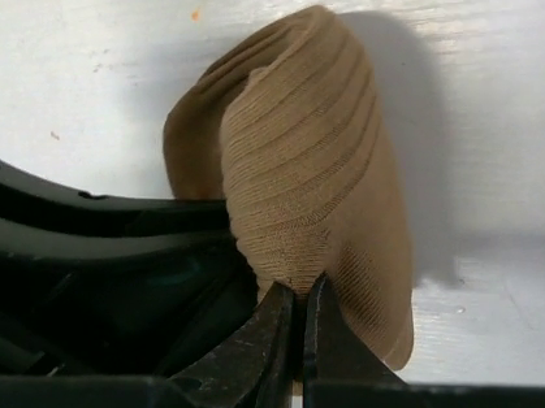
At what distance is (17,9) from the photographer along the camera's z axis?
0.849 ft

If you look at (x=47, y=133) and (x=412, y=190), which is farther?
(x=47, y=133)

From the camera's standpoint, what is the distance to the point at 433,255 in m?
0.18

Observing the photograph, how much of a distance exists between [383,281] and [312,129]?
0.150 ft

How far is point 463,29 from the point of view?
0.16 metres

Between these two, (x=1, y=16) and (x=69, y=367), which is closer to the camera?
(x=69, y=367)

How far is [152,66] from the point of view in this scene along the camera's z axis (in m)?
0.23

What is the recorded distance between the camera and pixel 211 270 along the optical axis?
163 millimetres

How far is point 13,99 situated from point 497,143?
0.24m

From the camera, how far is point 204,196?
208 millimetres

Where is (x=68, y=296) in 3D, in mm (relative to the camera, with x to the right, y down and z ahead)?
(-56, 26, 146)

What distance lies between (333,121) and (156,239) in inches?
2.59

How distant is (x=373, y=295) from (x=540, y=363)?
0.08m

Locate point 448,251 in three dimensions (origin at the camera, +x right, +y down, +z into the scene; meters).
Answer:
(0.062, 0.017, 0.176)

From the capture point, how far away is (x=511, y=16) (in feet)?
0.49

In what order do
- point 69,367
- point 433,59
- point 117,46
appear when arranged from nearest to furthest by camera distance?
point 69,367 → point 433,59 → point 117,46

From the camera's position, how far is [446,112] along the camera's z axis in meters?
0.17

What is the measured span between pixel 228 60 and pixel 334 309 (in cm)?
11.1

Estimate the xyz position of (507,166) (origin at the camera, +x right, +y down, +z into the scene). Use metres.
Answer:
(0.076, -0.012, 0.159)

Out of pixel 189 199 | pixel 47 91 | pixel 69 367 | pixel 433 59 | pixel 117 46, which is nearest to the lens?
pixel 69 367

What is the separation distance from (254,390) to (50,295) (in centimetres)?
9.1

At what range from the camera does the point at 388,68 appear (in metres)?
0.17

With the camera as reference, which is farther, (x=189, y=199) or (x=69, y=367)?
(x=189, y=199)
